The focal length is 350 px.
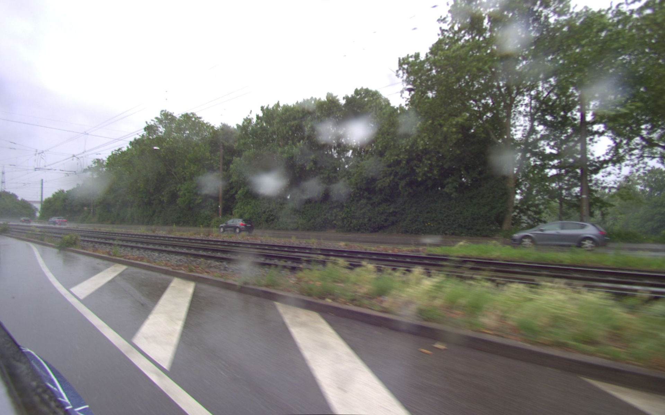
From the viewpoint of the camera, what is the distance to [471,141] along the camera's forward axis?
26063mm

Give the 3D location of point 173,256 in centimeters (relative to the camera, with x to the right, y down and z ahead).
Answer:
(-573, 182, 1289)

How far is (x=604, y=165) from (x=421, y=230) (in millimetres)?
12749

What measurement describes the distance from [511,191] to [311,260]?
2008 centimetres

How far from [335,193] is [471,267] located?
2315cm

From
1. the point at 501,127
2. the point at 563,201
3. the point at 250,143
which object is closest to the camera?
the point at 563,201

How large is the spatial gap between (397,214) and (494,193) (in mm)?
7925

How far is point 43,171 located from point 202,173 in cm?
1886

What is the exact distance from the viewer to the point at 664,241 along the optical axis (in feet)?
64.1

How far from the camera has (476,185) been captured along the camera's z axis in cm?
2591

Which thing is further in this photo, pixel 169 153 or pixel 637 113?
pixel 169 153

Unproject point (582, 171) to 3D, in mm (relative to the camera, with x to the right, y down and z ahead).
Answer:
(16757, -2243, 22681)

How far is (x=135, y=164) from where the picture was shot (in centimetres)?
6267

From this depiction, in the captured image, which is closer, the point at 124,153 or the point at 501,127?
the point at 501,127

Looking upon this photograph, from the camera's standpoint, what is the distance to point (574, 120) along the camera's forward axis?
80.3 feet

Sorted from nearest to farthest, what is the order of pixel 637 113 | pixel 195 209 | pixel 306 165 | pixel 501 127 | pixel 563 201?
pixel 637 113 → pixel 563 201 → pixel 501 127 → pixel 306 165 → pixel 195 209

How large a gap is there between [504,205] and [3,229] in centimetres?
3762

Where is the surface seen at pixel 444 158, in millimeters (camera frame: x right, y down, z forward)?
(9544, -3791, 28160)

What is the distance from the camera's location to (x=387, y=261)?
1063 centimetres

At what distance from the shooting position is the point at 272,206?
3989 centimetres

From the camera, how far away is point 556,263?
9.71m

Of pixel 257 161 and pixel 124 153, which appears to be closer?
pixel 257 161

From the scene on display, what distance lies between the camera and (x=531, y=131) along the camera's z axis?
25.2 m
